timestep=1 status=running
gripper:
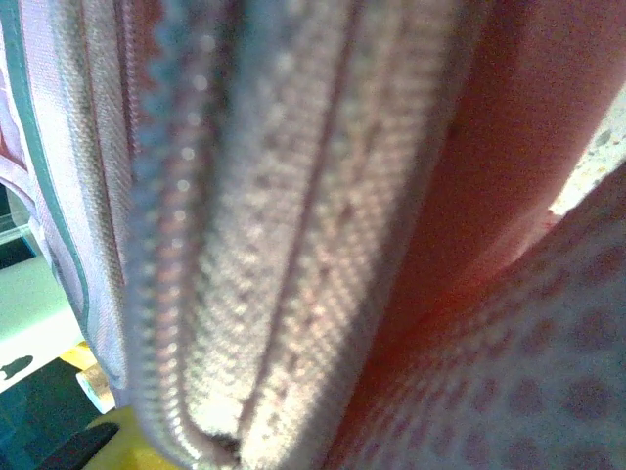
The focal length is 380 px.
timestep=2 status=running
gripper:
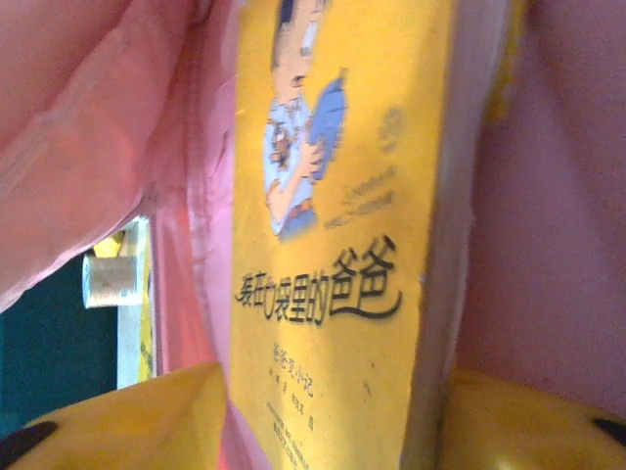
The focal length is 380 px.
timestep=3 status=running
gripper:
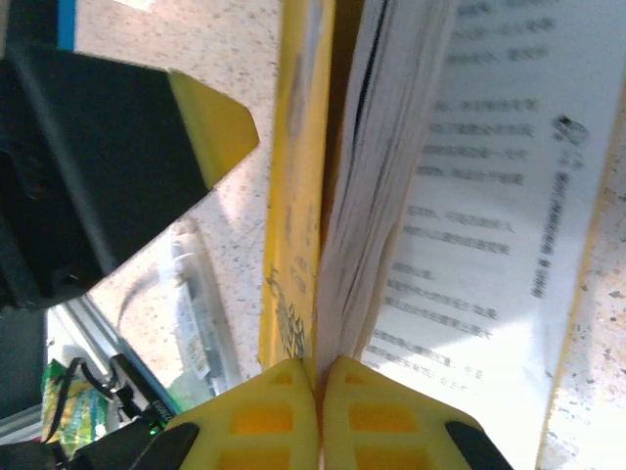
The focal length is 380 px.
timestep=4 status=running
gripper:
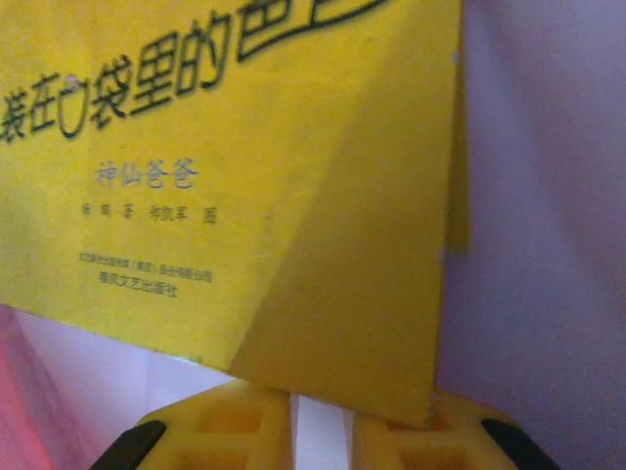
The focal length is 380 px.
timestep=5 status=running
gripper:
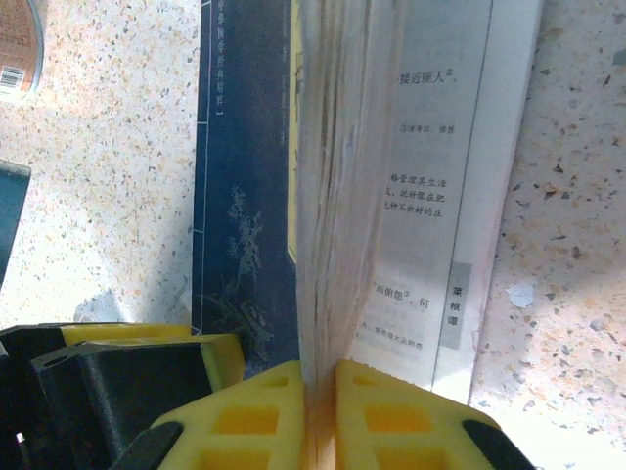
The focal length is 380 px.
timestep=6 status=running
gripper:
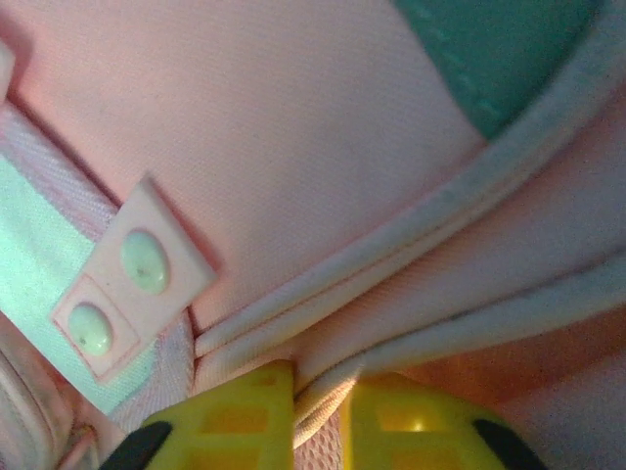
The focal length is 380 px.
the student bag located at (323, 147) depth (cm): 7.2
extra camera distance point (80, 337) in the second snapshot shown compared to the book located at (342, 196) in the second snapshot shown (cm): 62.4
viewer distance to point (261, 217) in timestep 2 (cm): 13.8
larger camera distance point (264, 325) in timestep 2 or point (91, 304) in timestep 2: point (91, 304) in timestep 2
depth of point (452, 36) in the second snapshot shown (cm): 6.5
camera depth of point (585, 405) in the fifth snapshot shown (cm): 11.5
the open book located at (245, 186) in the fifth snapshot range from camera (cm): 16.3
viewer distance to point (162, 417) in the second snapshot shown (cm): 6.7
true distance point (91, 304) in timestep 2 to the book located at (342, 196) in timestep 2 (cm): 56.6
